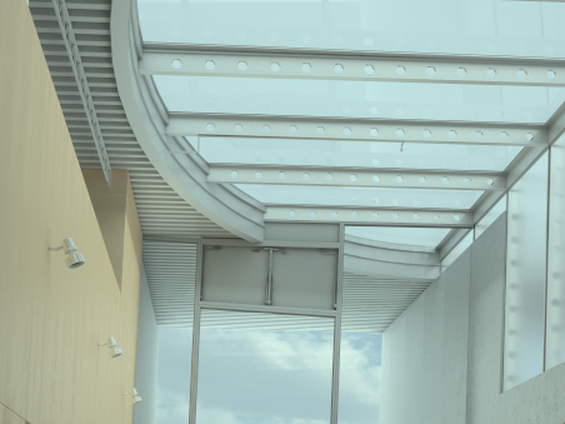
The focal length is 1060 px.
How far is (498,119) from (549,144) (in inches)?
27.1

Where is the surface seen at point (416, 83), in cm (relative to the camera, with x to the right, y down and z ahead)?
(138, -126, 1141)

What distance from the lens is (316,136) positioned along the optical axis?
1230 centimetres

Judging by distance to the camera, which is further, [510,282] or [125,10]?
[510,282]

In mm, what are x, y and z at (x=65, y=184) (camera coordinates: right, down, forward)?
(-1438, -152, 7459)

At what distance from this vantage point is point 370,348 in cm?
1513

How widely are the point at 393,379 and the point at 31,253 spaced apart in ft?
31.5

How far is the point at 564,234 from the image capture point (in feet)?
38.1

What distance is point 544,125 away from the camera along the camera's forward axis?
12.5 m

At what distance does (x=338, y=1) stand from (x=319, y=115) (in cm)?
264

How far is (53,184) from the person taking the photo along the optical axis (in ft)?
22.6

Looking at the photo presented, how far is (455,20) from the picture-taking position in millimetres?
10086

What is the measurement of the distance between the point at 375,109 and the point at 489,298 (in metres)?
3.61

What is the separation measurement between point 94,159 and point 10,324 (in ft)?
22.3

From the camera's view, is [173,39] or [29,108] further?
[173,39]

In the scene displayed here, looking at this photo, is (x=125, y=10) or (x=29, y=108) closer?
(x=29, y=108)

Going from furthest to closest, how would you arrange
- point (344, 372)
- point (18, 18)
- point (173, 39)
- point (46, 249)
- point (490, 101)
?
point (344, 372)
point (490, 101)
point (173, 39)
point (46, 249)
point (18, 18)

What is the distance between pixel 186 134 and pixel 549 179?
4.09 meters

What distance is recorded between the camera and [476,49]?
1065 centimetres

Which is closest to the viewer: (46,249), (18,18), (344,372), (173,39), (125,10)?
(18,18)

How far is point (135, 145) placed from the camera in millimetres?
11814

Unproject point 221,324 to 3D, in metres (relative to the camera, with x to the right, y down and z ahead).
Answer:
(-0.86, 1.57, 15.07)

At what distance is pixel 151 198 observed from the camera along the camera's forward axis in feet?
44.9
